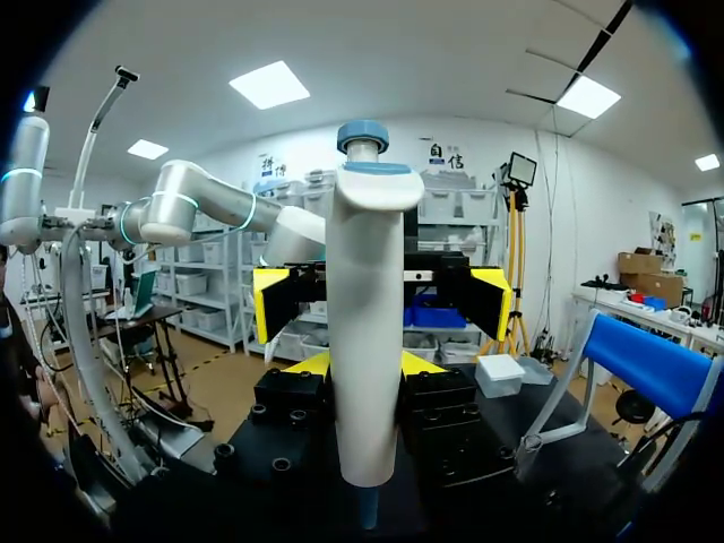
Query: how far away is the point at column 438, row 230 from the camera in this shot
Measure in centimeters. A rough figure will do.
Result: about 211 cm
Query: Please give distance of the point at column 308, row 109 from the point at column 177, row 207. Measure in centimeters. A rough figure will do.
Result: about 237 cm
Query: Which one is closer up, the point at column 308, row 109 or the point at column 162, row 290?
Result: the point at column 308, row 109
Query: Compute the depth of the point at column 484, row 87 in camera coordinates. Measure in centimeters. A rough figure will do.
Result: about 153 cm
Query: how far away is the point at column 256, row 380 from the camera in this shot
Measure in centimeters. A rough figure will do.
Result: about 173 cm
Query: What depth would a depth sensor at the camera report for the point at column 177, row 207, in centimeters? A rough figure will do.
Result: about 37 cm
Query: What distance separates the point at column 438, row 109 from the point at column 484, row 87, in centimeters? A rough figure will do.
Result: about 61 cm
